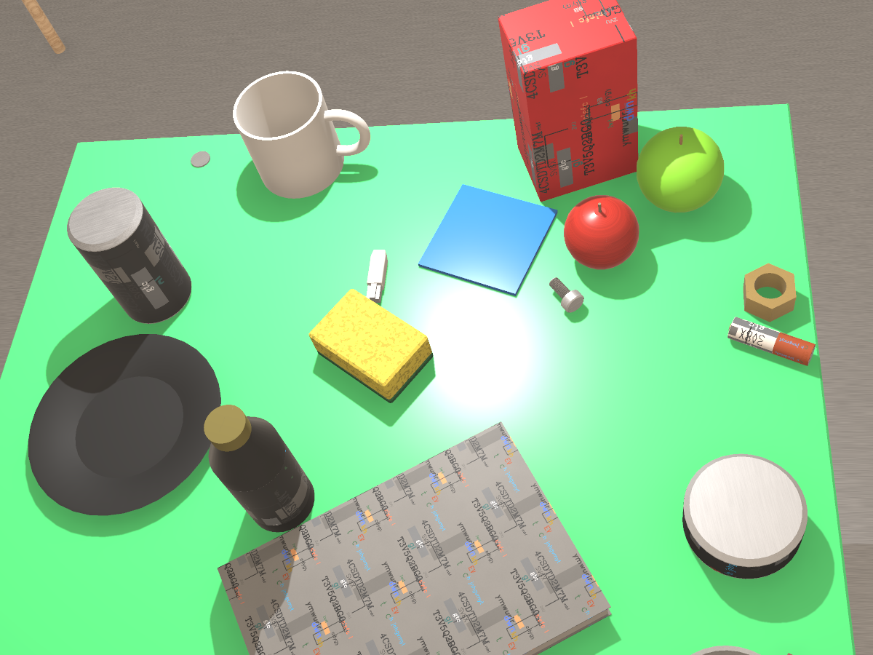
**In terms of depth, which comes first from the camera: the bolt at 567,295 or the can at 744,516? Reply in plain English.**
The can is in front.

**Could you estimate how much farther the spot at pixel 276,215 is from the camera than the spot at pixel 353,503 in centimeters? Reply in plain English.**
18.9 centimetres farther.

**Would the box at 572,92 be farther from the viewpoint than the spot at pixel 868,65? Reply YES or NO.**
NO

**How far is the book at 423,567 from me, looking through this camera in centimeters? Reply in plain English.**
The book at 423,567 sits about 78.7 centimetres away.

**I'm trying to tell which is farther from the camera, the spot at pixel 850,541 or the spot at pixel 824,16. Reply in plain English.**
The spot at pixel 824,16 is deeper.

**please estimate depth for the spot at pixel 44,507
Use centimeters. Reply in plain English.**
That's 88.8 centimetres.

**Camera distance of the spot at pixel 641,98 in centimeters? Reply in plain English.**
Depth: 215.4 centimetres.

